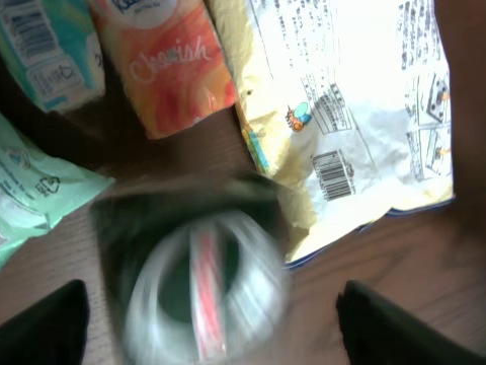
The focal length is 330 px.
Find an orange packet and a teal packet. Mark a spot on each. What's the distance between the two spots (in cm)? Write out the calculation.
Orange packet: pixel (155, 31), depth ≈ 15.3 cm
Teal packet: pixel (41, 29), depth ≈ 12.0 cm
Difference in the image plane ≈ 3.9 cm
Depth difference = 15.3 - 12.0 = 3.3 cm
Straight-line distance = √(difference in the image plane² + depth difference²) = √(3.9² + 3.3²) = 5.1 cm
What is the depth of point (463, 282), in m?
0.303
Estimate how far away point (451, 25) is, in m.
0.244
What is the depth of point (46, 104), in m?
0.126
